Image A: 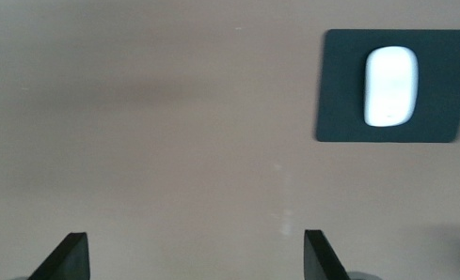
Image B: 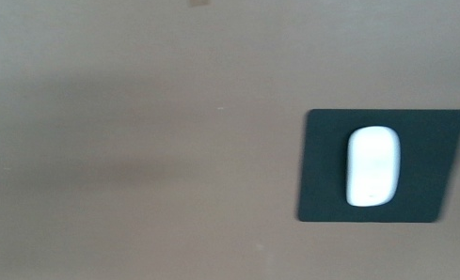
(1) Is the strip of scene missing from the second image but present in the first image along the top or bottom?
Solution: Bottom.
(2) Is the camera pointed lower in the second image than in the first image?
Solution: No.
